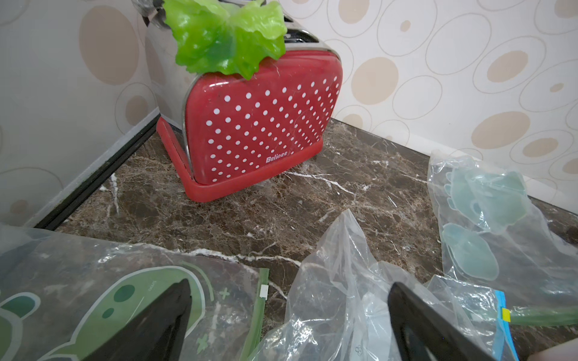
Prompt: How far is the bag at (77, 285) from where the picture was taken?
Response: 227 millimetres

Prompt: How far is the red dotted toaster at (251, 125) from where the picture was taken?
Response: 251 millimetres

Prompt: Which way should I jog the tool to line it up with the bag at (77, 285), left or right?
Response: left

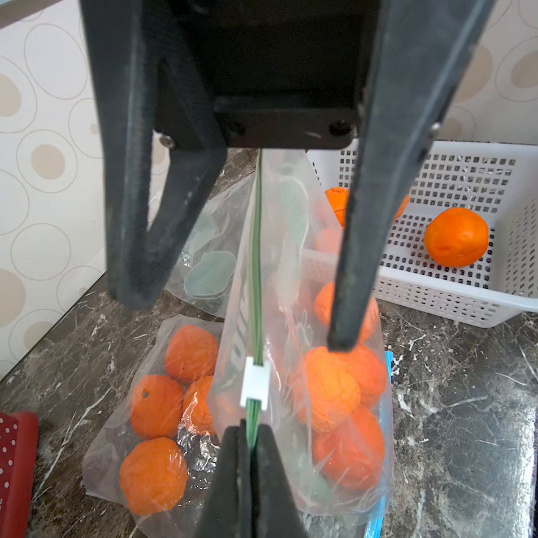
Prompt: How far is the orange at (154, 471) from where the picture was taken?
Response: 321 millimetres

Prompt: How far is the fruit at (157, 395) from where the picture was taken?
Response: 366 millimetres

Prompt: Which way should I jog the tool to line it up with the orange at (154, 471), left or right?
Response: left

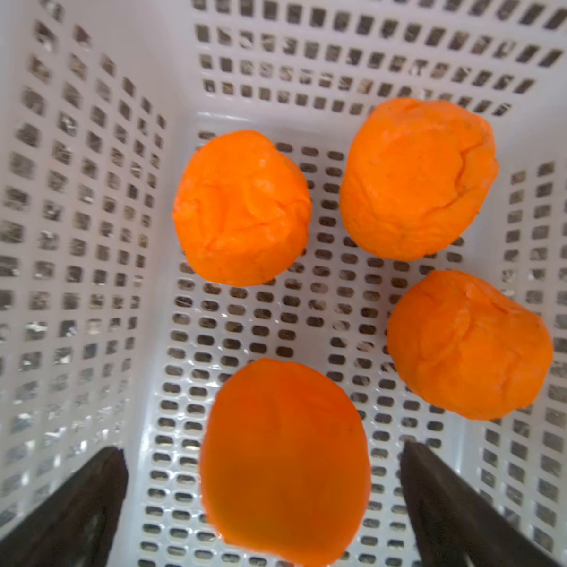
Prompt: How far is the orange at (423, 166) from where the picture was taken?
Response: 126 millimetres

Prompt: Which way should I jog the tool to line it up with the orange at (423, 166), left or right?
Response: right

